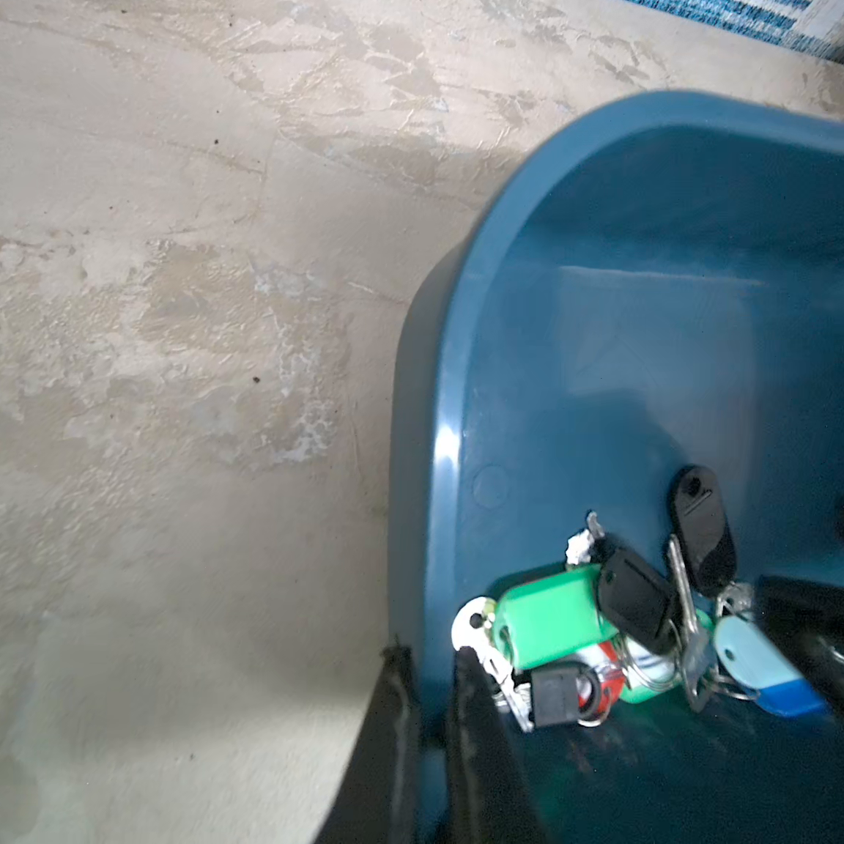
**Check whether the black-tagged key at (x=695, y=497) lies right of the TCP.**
Yes

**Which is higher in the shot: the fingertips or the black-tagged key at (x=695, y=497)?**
The black-tagged key at (x=695, y=497)

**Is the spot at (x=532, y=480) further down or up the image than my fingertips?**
Up

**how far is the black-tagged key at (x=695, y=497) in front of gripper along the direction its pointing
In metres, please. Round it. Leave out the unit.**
0.09

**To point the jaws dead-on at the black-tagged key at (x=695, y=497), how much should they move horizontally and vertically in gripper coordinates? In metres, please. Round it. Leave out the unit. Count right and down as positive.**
[0.10, 0.03]

